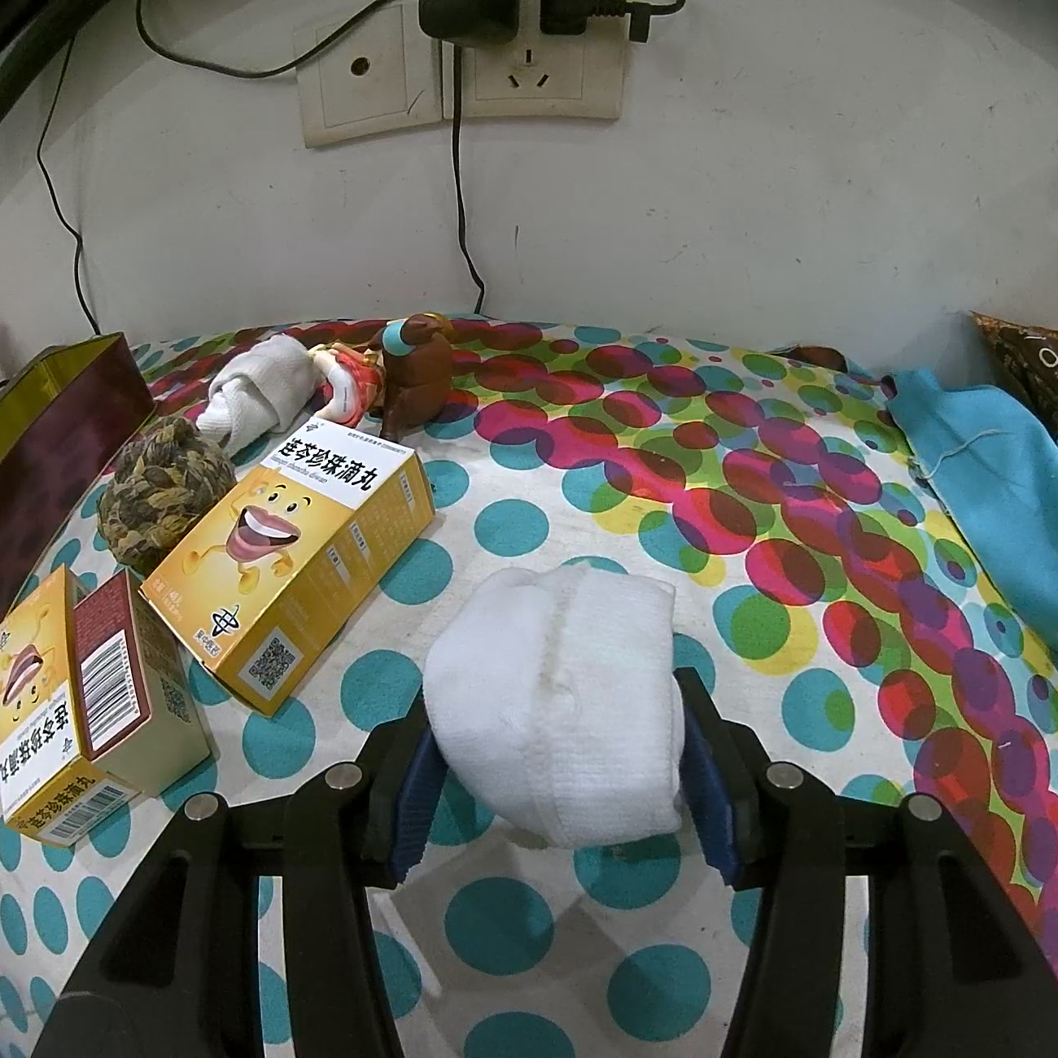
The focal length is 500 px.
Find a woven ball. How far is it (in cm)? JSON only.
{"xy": [163, 488], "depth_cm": 11.9}
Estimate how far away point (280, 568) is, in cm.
11.4
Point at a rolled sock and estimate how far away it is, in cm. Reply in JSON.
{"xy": [260, 390], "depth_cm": 17.1}
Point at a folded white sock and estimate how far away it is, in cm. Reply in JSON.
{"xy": [561, 691], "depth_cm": 8.6}
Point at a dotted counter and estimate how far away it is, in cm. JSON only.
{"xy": [723, 520], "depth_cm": 16.4}
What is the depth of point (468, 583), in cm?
14.8
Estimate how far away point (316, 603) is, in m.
0.123
